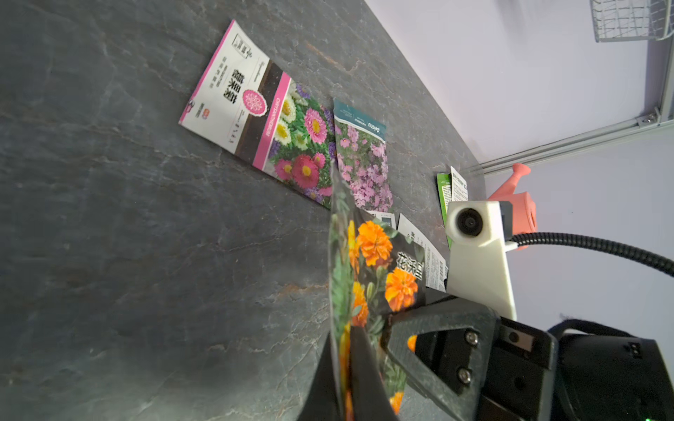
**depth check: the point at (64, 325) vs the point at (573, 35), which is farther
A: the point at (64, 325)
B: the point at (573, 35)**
B

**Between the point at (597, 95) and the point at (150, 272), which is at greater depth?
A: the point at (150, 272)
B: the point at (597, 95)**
B

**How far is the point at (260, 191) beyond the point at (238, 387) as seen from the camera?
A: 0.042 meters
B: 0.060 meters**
A

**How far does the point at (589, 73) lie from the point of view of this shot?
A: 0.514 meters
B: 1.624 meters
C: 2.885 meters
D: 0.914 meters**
A

